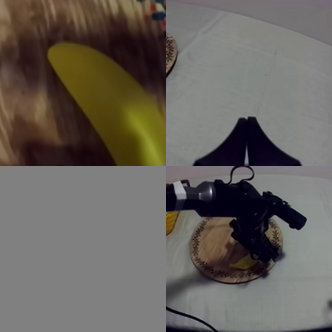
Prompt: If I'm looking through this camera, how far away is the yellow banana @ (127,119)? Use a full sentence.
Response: The camera depth at the yellow banana @ (127,119) is 14.0 centimetres.

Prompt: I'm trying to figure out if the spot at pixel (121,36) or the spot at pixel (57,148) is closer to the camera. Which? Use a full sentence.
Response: Of the two, the spot at pixel (121,36) and the spot at pixel (57,148), the one nearest the camera is the spot at pixel (121,36).

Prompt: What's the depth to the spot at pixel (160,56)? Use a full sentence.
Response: The range from the camera to the spot at pixel (160,56) is 15.2 centimetres.

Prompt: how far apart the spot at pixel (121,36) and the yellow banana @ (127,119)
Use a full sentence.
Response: The Euclidean distance from the spot at pixel (121,36) to the yellow banana @ (127,119) measures 5.0 centimetres.

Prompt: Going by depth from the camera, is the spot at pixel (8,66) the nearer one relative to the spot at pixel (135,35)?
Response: No.

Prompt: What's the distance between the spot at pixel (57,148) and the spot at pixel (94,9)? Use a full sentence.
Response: Measured point to point, the spot at pixel (57,148) and the spot at pixel (94,9) are 9.7 centimetres apart.

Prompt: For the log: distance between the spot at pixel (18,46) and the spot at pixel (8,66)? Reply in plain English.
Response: Straight-line distance, the spot at pixel (18,46) to the spot at pixel (8,66): 1.6 centimetres.

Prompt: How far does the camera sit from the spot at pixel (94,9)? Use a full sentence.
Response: Relative to the camera, the spot at pixel (94,9) sits at a depth of 16.1 centimetres.

